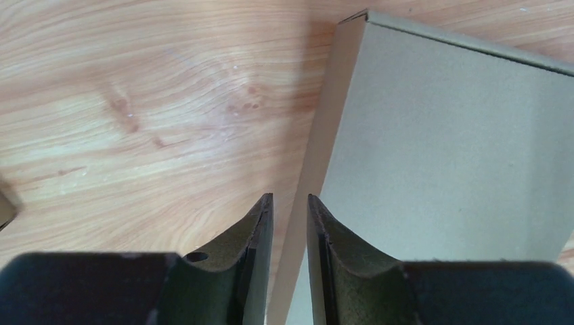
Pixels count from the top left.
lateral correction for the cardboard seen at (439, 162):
8.8 cm to the right
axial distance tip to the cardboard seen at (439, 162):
2.9 cm
